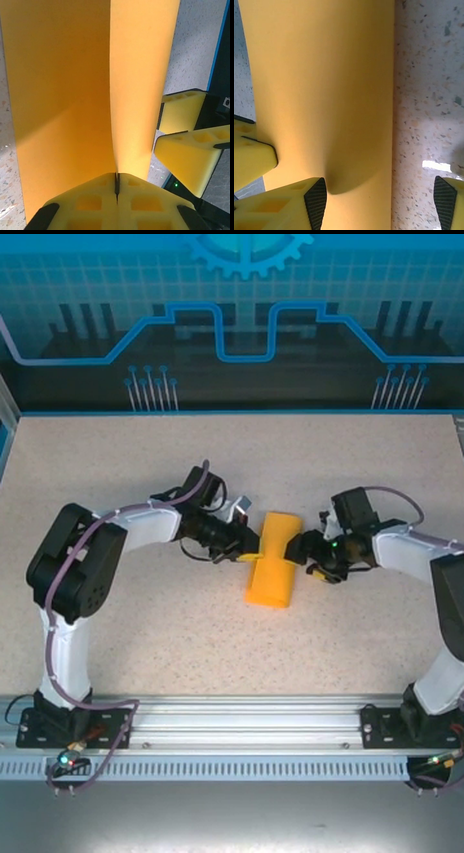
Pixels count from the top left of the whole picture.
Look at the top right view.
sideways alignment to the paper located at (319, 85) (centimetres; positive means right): -2.6
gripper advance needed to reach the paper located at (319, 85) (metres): 0.010
